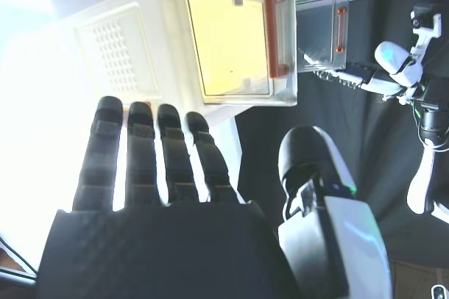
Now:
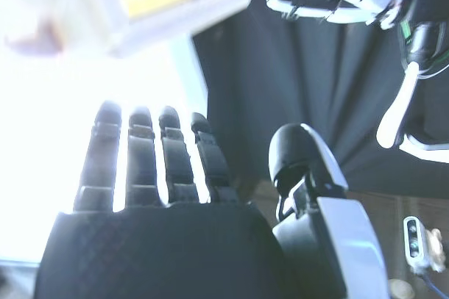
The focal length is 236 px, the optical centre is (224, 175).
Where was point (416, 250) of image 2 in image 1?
out of view
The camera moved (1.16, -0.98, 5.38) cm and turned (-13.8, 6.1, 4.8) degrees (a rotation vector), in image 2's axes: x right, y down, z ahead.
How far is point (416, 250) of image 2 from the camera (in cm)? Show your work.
Match in image 1: out of view, so can't triangulate
Depth ≈ 31.0 cm
